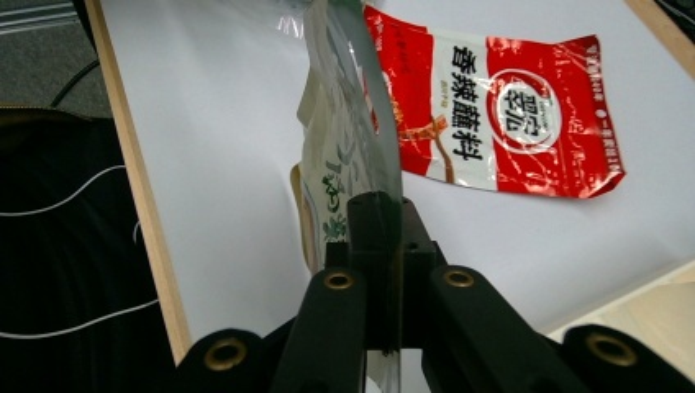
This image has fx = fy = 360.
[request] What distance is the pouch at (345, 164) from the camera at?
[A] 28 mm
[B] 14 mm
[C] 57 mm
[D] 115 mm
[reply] [D] 115 mm
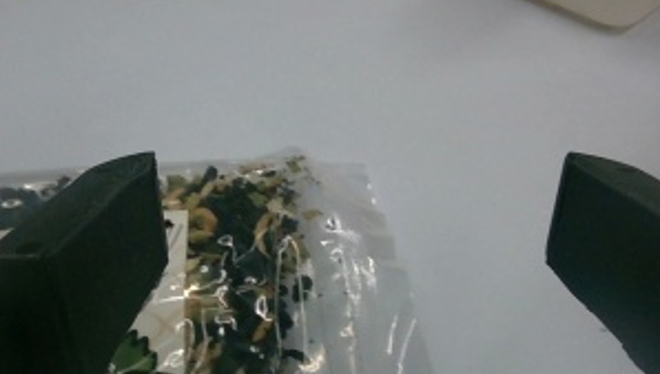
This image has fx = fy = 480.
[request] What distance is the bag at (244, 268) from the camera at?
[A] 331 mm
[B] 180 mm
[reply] [B] 180 mm
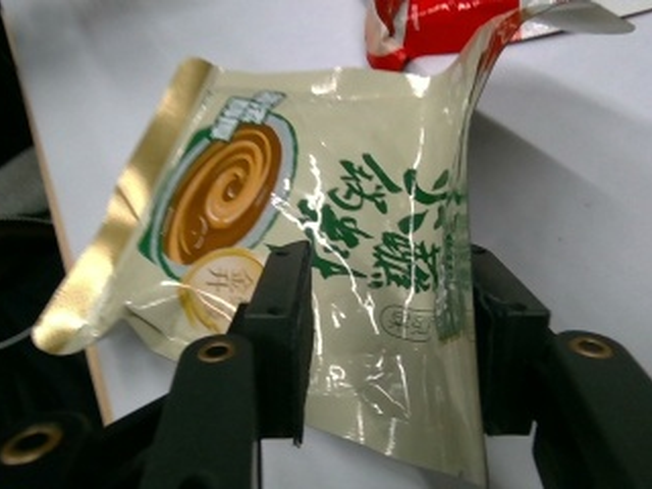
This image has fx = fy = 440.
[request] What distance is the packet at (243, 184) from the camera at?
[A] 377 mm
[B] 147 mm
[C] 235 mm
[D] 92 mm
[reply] [B] 147 mm
